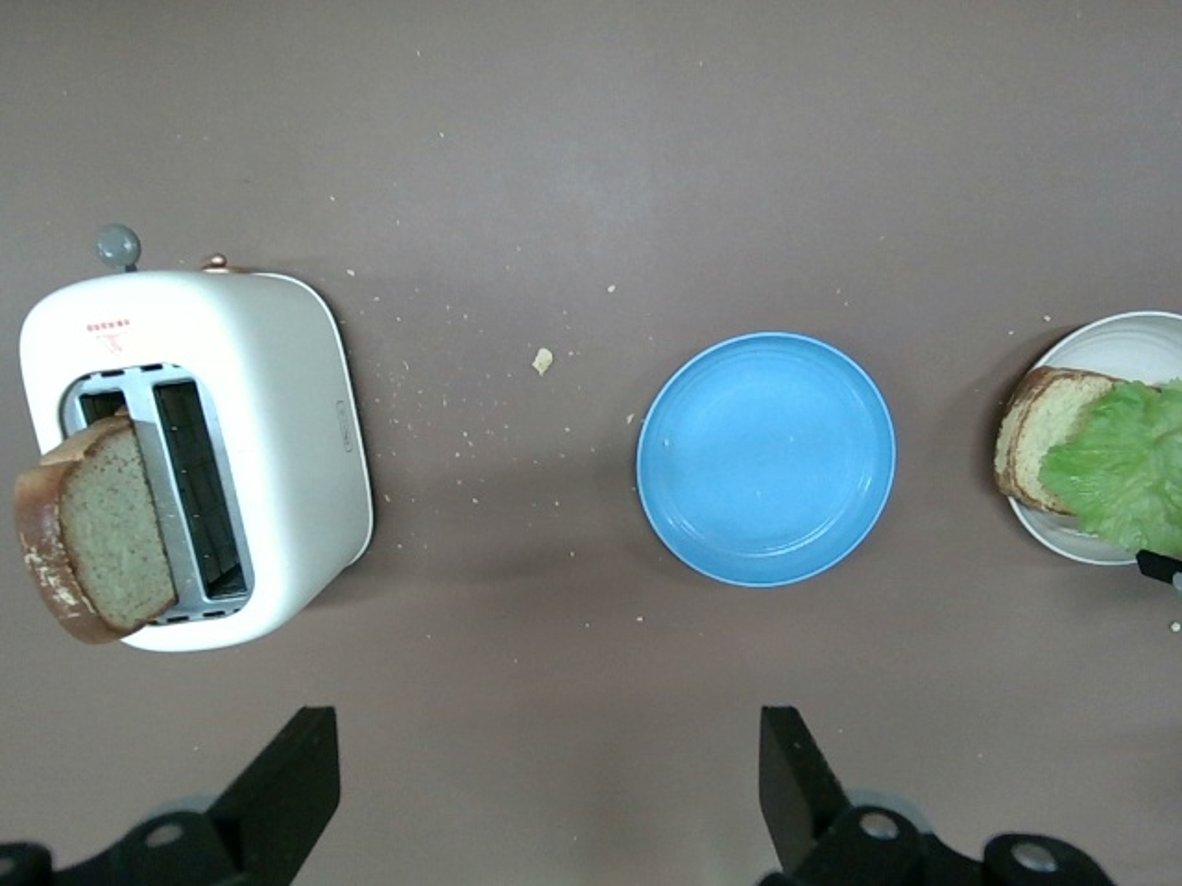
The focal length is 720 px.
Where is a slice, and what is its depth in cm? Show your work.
Location: (87, 526)
Endpoints: (65, 441), (117, 638)
Span in pixels = sqrt((117 - 65)**2 + (638 - 441)**2) = 204 px
Actual span ~ 10.3 cm
Distance = focal length * actual span / span in pixels = 720 * 10.3 / 204 = 36.4 cm
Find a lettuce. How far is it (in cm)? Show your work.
Location: (1114, 475)
Endpoints: (1110, 392), (1110, 541)
Span in pixels = 541 - 392 = 149 px
Actual span ~ 10.7 cm
Distance = focal length * actual span / span in pixels = 720 * 10.7 / 149 = 51.7 cm
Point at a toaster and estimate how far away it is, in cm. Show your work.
Location: (224, 364)
Endpoints: (162, 272), (245, 641)
Span in pixels = sqrt((245 - 162)**2 + (641 - 272)**2) = 378 px
Actual span ~ 21.5 cm
Distance = focal length * actual span / span in pixels = 720 * 21.5 / 378 = 41.0 cm
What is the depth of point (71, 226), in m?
0.53
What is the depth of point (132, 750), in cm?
61.2
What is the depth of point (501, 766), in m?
0.62
